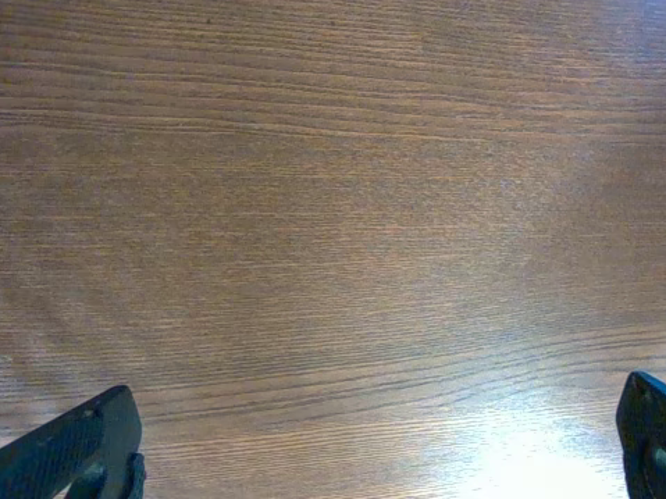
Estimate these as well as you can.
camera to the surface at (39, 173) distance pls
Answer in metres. ~0.25 m
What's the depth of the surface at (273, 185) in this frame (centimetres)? ~26 cm
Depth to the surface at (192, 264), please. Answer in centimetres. ~26 cm
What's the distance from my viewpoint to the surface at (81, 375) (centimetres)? ~26 cm
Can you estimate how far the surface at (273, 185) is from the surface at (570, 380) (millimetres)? ~238 mm
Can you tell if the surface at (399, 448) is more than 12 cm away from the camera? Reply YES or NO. YES
